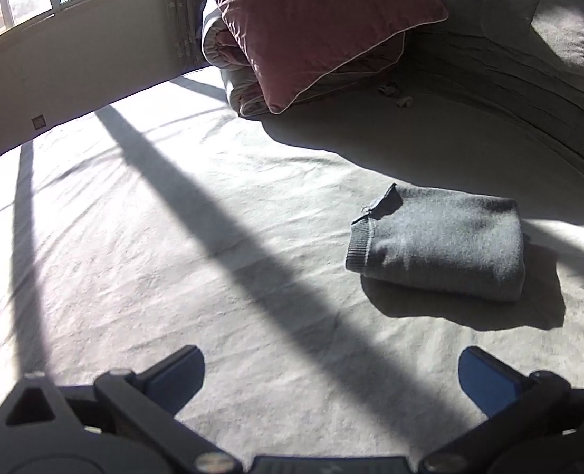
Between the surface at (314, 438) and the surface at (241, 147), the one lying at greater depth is the surface at (241, 147).
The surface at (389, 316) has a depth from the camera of 423 millimeters.
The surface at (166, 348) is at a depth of 441 millimeters.
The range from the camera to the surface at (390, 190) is 500 millimeters.
